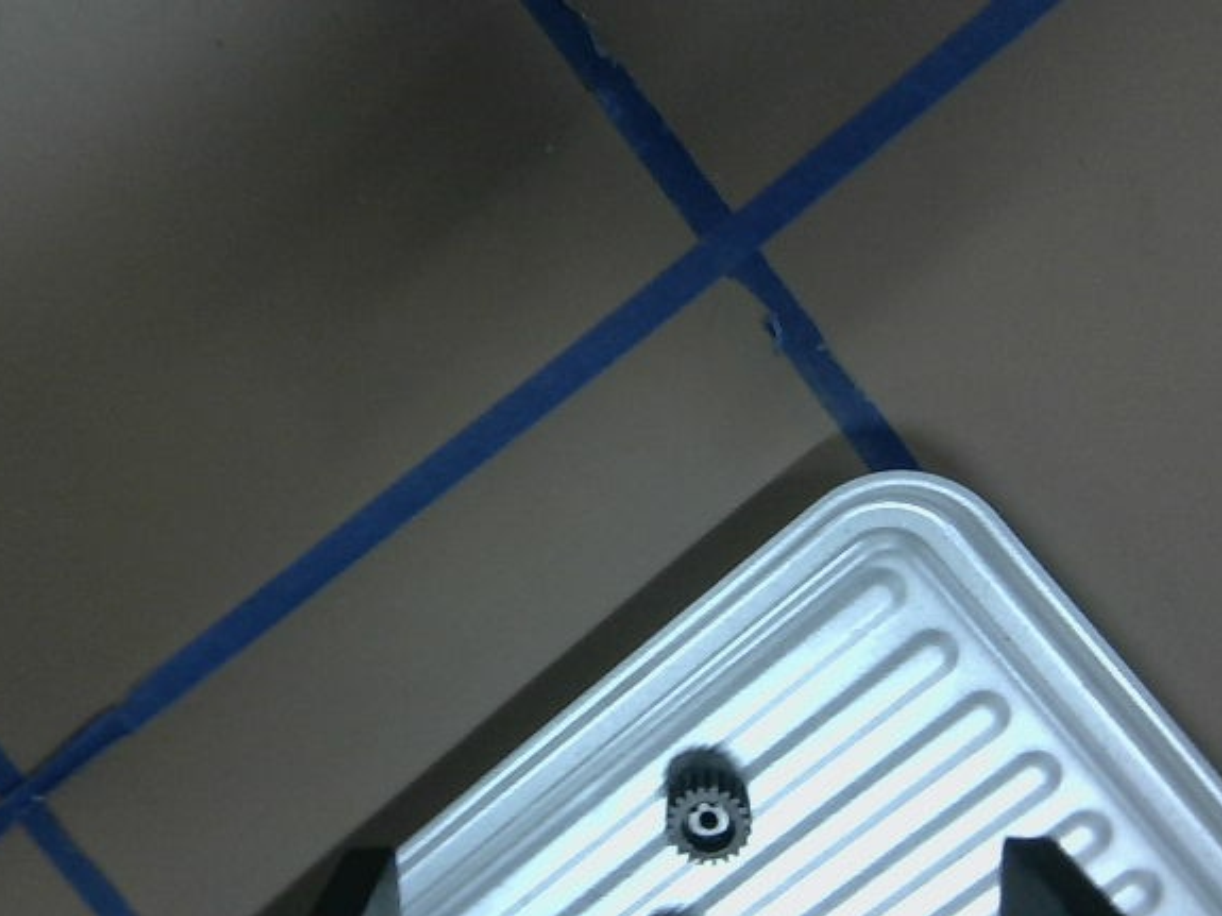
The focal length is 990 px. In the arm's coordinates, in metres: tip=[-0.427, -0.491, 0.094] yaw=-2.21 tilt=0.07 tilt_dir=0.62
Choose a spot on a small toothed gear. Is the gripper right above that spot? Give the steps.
Small toothed gear: at (708, 798)
Spot straight below the gripper: (692, 708)
Error right in the picture ≈ 0.004 m
Error up in the picture ≈ -0.020 m
Picture right, in the arm's axes = (cos(yaw), sin(yaw)) = (cos(-2.21), sin(-2.21)) = (-0.597, -0.803)
Picture up, in the arm's axes = (-sin(yaw), cos(yaw)) = (0.803, -0.597)
Move = error right × picture right + error up × picture up = 0.004 × (-0.597, -0.803) + (-0.020) × (0.803, -0.597) = (-0.018, 0.009) m
Goal = tip + move = (-0.427, -0.491) + (-0.018, 0.009) = (-0.445, -0.482) m
Distance to move = √((-0.018)² + 0.009²) = 0.02012 m
Lined up (within 0.02 m)? 0.02012 ≥ 0.02, so no
